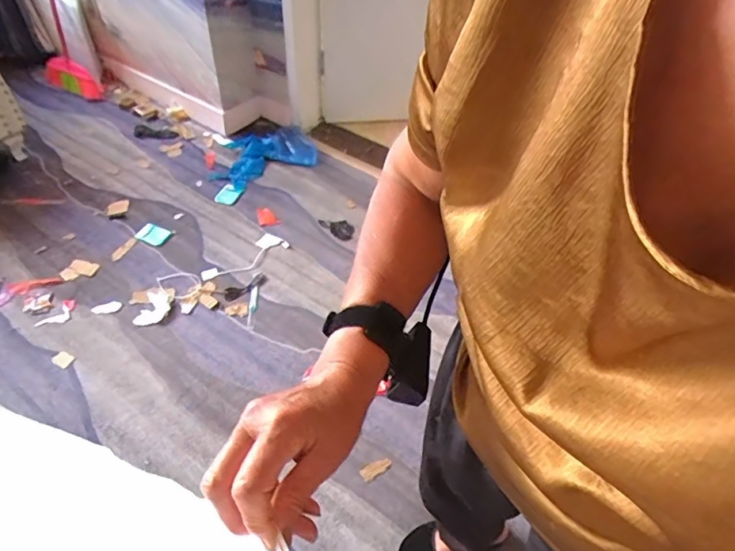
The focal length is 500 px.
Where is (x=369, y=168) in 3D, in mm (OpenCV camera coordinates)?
(6, -423, 1967)

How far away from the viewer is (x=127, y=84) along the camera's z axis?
7.473 feet

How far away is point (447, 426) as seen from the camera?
519 mm

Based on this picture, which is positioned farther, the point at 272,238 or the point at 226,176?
the point at 226,176

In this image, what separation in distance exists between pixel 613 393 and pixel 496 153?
0.124 m

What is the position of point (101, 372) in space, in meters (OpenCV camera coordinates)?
(-0.718, 0.262, 1.338)

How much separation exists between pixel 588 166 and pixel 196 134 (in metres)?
2.206

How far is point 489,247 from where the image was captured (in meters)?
0.245

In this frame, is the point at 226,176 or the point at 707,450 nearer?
the point at 707,450

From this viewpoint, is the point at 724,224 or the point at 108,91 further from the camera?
the point at 108,91

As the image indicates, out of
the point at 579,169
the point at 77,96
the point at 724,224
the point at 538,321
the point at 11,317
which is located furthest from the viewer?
the point at 77,96

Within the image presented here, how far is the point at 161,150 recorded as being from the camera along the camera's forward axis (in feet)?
6.742

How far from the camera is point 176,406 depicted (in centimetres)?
129.5

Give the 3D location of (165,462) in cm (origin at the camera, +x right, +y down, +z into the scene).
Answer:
(-48.5, 45.0, 119.3)

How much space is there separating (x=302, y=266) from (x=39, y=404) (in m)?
0.813

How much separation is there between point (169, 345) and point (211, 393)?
0.201m

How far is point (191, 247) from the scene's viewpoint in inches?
66.33

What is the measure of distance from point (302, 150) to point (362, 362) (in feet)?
6.086

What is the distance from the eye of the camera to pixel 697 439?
7.31 inches

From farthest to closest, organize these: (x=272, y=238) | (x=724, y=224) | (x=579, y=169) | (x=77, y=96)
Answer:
(x=77, y=96)
(x=272, y=238)
(x=579, y=169)
(x=724, y=224)

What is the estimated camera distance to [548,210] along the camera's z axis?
0.218 metres

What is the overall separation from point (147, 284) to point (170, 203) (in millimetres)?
429

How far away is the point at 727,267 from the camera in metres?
0.185
